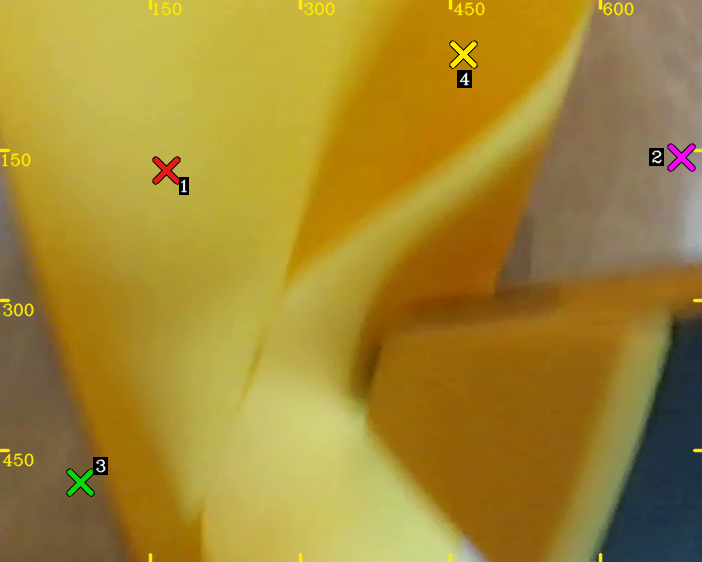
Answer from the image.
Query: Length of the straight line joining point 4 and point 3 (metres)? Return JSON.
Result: {"result_m": 0.076}
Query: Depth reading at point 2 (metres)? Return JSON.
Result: {"result_m": 0.176}
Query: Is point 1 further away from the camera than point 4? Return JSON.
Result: {"result": false}
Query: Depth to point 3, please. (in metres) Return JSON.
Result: {"result_m": 0.090}
